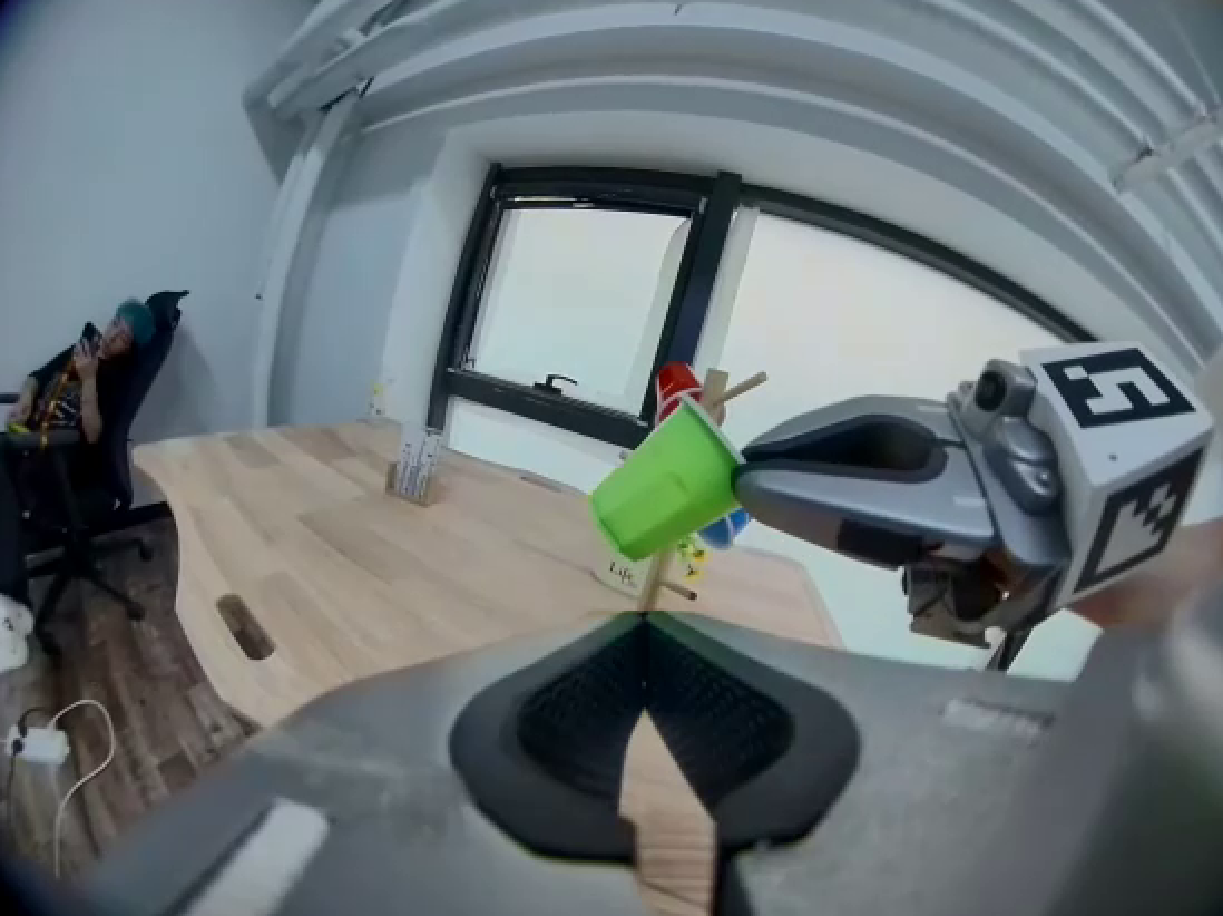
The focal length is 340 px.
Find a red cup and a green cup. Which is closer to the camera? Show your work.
Red cup: pixel (676, 382), depth ~ 35.7 cm
Green cup: pixel (671, 489), depth ~ 15.8 cm
Comparison: 15.8 < 35.7
Closer: green cup
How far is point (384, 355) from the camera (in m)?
0.974
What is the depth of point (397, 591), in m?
0.347
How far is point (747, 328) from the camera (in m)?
1.028
